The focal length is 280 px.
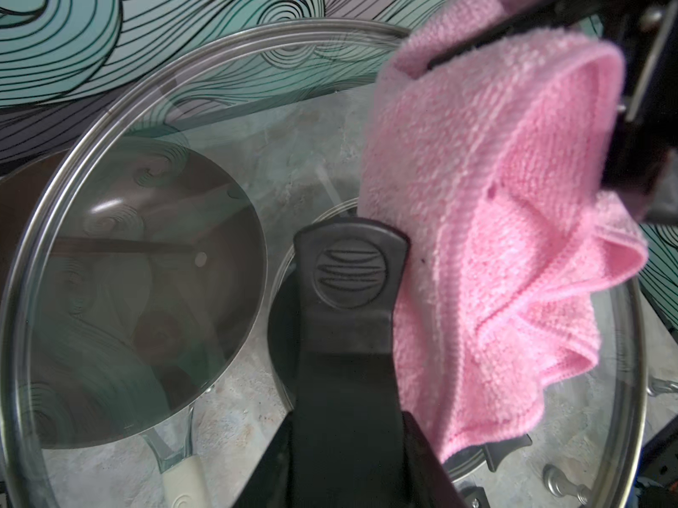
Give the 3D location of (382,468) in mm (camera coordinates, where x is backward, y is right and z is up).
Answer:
(-68, 11, -49)

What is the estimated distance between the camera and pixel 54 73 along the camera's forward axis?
375mm

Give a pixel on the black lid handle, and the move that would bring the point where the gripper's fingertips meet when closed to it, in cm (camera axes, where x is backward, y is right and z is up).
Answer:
(353, 273), offset (1.0, 0.1, 4.7)

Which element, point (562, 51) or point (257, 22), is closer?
point (562, 51)

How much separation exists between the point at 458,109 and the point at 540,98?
0.80 inches

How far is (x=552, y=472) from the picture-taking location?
36.9 centimetres

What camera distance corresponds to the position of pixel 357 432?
7.3 centimetres

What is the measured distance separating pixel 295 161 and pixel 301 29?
0.318 metres

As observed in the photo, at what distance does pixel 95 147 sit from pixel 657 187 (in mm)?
223

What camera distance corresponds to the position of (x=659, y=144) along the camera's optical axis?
7.5cm

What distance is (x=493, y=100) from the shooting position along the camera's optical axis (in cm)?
7.6

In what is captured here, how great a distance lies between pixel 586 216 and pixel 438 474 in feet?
0.270

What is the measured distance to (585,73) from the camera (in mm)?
74

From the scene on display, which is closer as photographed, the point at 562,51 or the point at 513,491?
the point at 562,51

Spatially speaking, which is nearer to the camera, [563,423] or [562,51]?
[562,51]

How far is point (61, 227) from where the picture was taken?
0.506 feet

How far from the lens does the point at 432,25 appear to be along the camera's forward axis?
4.61 inches

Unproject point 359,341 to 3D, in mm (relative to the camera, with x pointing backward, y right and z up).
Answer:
(-87, 6, -25)
